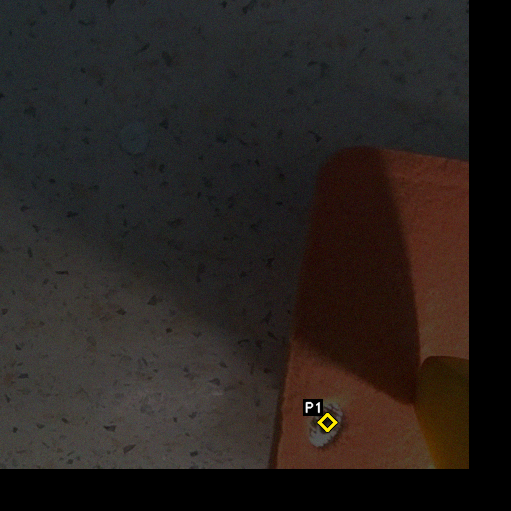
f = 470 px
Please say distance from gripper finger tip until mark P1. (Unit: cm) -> 2.9 centimeters.
